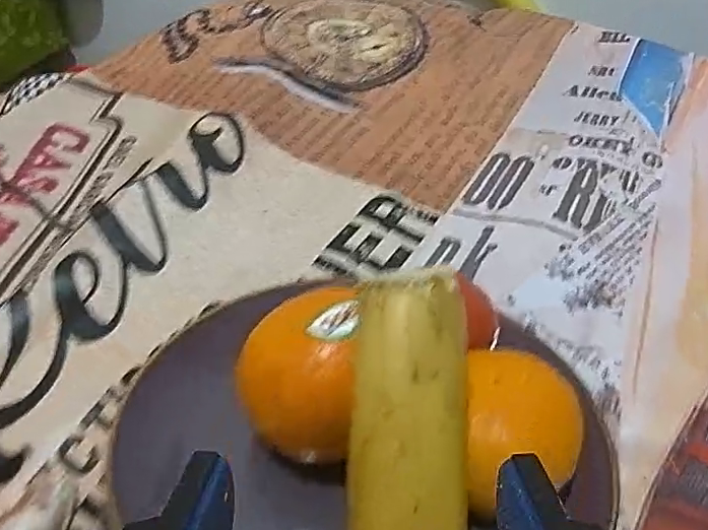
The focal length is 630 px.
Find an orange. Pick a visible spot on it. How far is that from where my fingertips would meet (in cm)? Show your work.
Where the fingertips would meet: pixel (365, 490), depth ≈ 12.9 cm
Orange: pixel (291, 375), depth ≈ 21.1 cm
Forward = object depth − fingertip depth = 21.1 − 12.9 = 8.2 cm
Right of the fingertips ≈ -2.4 cm
Down from the fingertips ≈ -1.7 cm
Straight-line distance = √(forward² + right² + down²) = √(8.2² + (-2.4)² + (-1.7)²) = 8.7 cm
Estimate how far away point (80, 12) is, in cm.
139.1
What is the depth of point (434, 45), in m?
0.471
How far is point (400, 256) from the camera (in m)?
0.336
